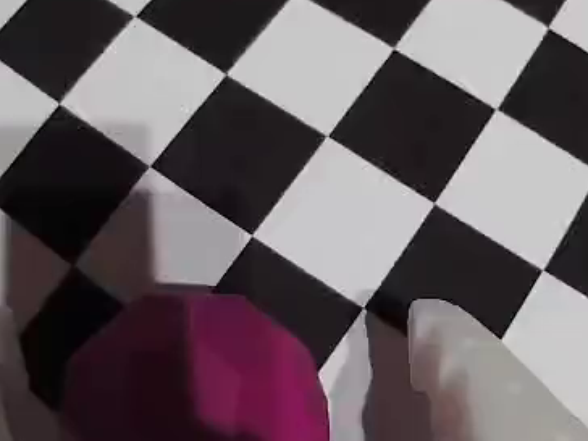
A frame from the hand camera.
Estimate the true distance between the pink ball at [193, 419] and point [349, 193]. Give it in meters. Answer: approx. 0.054 meters
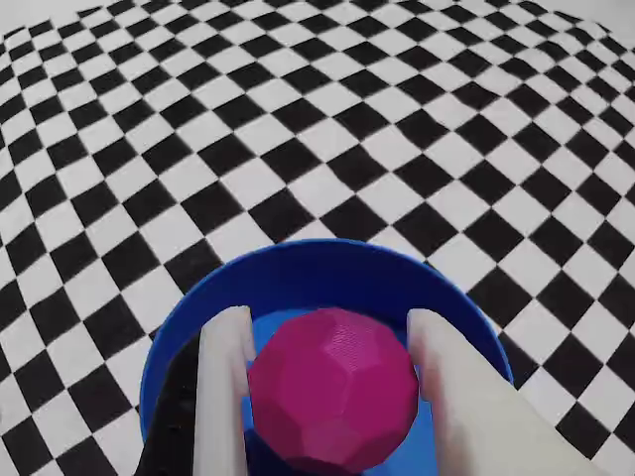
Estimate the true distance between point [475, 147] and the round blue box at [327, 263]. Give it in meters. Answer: approx. 0.106 meters
